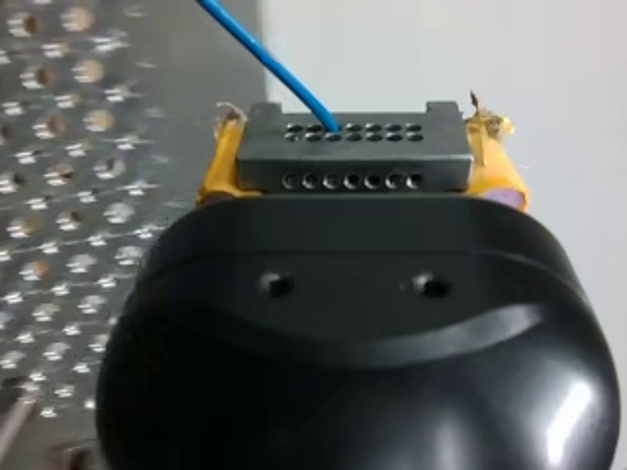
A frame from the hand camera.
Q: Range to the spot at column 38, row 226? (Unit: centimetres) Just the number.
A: 26.2
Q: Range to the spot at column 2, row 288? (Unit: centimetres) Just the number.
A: 26.7
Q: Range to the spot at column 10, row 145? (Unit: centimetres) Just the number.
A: 25.1
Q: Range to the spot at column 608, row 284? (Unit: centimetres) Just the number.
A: 34.9
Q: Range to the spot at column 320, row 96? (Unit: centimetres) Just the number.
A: 27.5
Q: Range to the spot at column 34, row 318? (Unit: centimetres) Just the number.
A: 27.3
